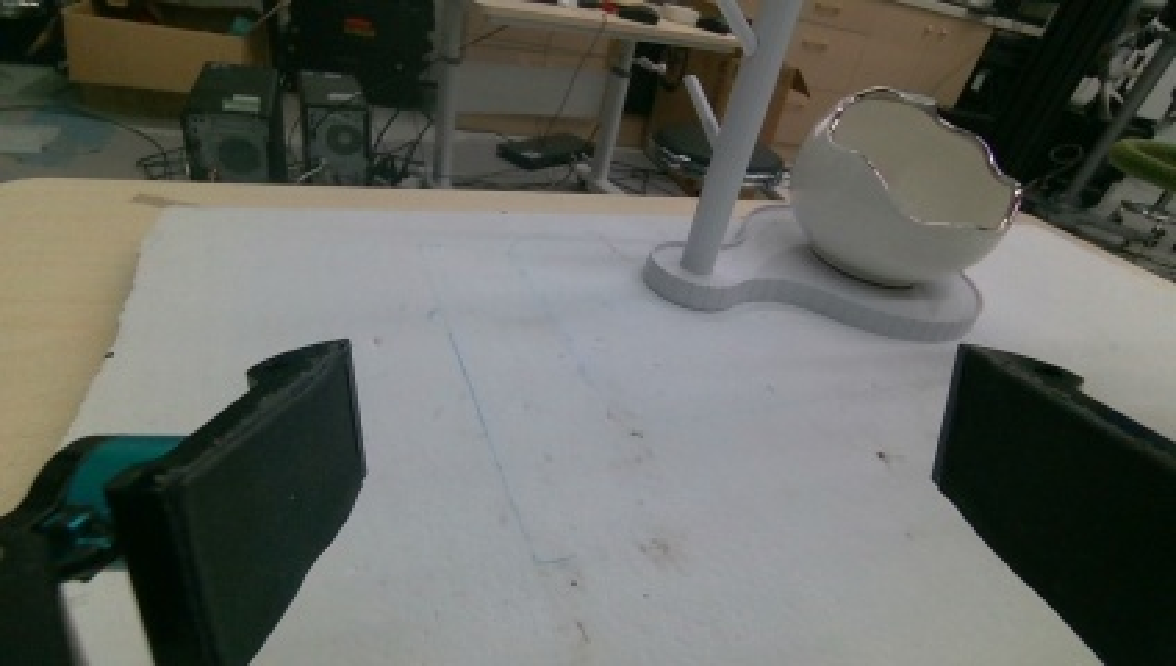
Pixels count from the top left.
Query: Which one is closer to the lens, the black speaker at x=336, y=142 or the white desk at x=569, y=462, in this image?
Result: white desk
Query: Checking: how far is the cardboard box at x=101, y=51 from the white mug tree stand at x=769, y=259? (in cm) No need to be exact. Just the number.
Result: 236
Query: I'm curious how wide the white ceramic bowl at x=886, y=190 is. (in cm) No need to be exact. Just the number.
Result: 12
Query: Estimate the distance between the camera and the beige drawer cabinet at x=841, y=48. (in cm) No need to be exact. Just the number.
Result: 291
